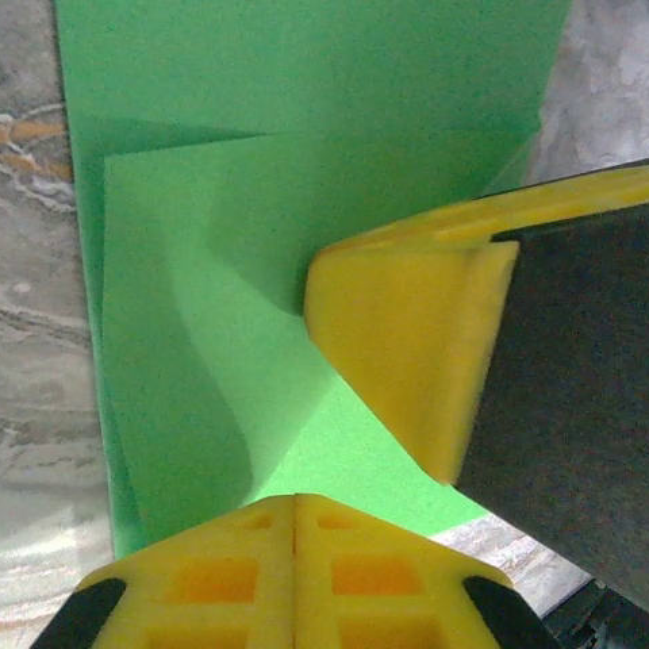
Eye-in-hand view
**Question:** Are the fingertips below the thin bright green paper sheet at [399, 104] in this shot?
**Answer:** Yes

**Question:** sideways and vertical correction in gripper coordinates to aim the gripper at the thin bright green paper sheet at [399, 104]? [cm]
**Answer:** Right 1.9 cm, then up 6.7 cm

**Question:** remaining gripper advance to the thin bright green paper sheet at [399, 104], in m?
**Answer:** About 0.032 m

